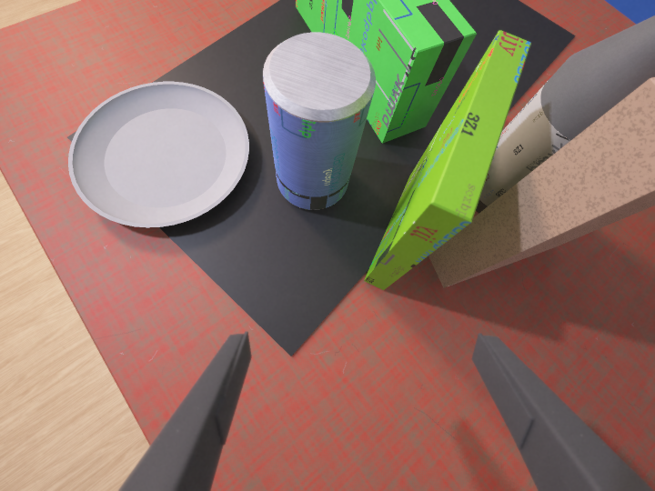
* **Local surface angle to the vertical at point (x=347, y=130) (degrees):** 0
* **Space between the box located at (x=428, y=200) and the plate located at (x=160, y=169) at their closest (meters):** 0.134
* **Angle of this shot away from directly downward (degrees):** 20
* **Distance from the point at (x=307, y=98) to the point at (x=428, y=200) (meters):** 0.090
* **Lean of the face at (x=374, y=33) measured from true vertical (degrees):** 0
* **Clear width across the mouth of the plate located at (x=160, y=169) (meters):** 0.144
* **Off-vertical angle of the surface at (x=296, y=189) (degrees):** 0
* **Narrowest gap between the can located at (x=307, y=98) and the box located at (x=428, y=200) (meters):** 0.048
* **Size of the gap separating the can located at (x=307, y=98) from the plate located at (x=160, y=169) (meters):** 0.026
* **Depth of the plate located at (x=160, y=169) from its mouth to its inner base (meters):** 0.010
